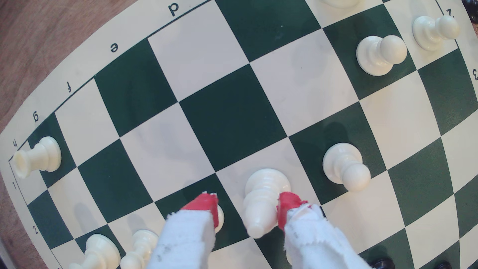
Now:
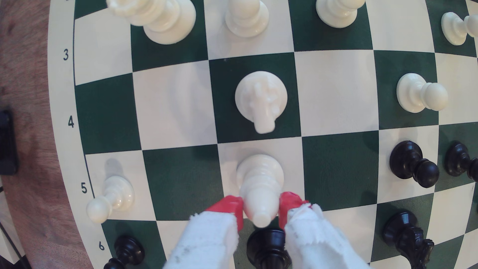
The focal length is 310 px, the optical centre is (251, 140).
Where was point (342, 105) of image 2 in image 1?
out of view
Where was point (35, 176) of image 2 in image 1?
out of view
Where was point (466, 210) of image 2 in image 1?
out of view
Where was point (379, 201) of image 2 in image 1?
out of view
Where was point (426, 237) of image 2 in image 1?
out of view
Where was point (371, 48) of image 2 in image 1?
[249, 235]
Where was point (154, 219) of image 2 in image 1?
out of view
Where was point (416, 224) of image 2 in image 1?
out of view
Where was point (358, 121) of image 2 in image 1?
out of view
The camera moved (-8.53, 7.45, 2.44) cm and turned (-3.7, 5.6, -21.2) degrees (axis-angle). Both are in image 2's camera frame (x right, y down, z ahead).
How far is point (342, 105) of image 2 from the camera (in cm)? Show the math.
Match in image 1: out of view, so can't triangulate
Depth by eye ≈ 13.1 cm
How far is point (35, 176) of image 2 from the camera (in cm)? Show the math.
Match in image 1: out of view, so can't triangulate
Depth by eye ≈ 14.8 cm
